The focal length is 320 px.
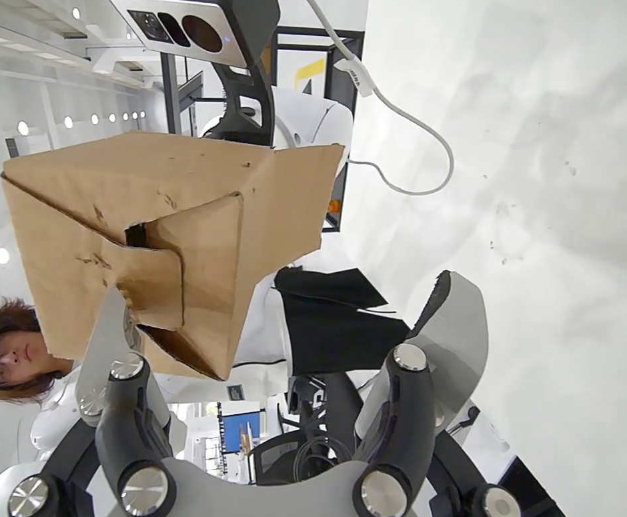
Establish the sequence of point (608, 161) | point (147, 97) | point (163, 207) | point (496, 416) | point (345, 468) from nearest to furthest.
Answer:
point (345, 468) → point (163, 207) → point (608, 161) → point (496, 416) → point (147, 97)

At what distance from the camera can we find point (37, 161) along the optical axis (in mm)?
94

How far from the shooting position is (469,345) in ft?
0.299

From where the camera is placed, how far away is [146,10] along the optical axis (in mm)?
124

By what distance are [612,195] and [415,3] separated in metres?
0.344

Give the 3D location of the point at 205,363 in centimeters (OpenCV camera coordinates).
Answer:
(-4.6, 4.3, 12.4)

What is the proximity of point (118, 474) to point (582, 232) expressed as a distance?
12.08 inches

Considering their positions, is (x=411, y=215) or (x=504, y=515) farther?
(x=411, y=215)

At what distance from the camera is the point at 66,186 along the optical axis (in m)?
0.092

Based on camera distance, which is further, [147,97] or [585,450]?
[147,97]

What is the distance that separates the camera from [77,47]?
14.043 feet

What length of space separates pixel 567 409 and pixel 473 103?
29.2 centimetres

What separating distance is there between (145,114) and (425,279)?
6.643 metres

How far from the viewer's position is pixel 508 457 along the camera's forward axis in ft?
2.242

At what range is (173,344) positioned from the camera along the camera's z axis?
121mm

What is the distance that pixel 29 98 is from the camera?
11.835 feet

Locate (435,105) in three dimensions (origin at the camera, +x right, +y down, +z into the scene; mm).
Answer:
(142, -181, 395)

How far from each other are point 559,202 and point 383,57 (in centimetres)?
36.3

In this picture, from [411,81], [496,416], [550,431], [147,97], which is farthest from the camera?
[147,97]

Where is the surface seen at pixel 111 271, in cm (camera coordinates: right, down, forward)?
(-7.2, 0.5, 10.4)

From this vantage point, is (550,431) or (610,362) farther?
(550,431)

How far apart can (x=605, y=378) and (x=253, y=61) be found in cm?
30.2

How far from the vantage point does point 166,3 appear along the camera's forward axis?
0.116 m
